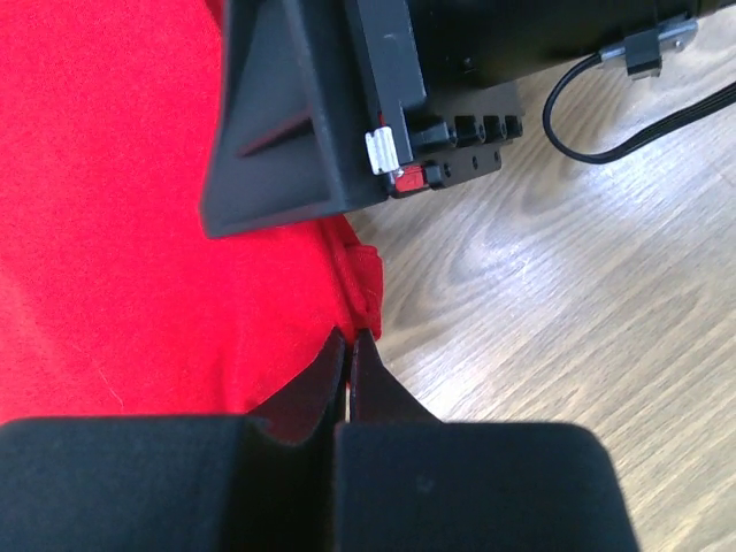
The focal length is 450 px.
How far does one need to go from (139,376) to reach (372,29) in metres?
0.146

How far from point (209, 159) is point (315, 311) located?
0.061 metres

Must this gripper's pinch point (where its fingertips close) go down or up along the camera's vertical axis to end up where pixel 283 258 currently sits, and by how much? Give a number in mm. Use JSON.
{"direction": "up", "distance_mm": 27}

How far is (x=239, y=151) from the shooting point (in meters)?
0.138

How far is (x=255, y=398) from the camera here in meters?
0.162

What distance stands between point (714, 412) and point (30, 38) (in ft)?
1.012

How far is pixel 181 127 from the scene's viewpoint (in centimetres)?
15.9

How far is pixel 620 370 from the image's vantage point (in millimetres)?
194

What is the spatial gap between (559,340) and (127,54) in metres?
0.200

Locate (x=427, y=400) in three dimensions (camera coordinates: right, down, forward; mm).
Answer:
(25, 53, 199)

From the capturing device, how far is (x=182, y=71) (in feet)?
0.514

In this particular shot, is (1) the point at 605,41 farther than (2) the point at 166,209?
No

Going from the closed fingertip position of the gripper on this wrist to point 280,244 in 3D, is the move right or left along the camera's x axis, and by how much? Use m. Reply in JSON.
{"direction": "left", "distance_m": 0.024}

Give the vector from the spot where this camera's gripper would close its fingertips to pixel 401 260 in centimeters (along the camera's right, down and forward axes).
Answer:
(1.9, -2.7, 3.9)

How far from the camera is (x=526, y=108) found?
175mm

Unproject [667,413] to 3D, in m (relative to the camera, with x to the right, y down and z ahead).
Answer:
(0.131, 0.058, 0.197)

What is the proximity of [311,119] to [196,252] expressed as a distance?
0.261ft

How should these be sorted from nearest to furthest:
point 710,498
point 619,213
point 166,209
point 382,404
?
point 382,404 → point 166,209 → point 619,213 → point 710,498

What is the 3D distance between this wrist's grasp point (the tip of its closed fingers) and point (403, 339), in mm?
50

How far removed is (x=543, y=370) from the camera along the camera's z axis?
0.195 metres

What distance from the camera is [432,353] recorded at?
0.195 metres

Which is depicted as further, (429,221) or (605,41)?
(429,221)

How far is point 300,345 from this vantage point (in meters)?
0.152

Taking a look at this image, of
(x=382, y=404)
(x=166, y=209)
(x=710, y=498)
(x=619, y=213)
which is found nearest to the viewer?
(x=382, y=404)

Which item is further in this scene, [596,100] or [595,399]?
[595,399]

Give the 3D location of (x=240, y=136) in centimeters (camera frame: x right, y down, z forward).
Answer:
(-4.0, -4.4, 13.7)

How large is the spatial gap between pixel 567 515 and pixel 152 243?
16.4cm
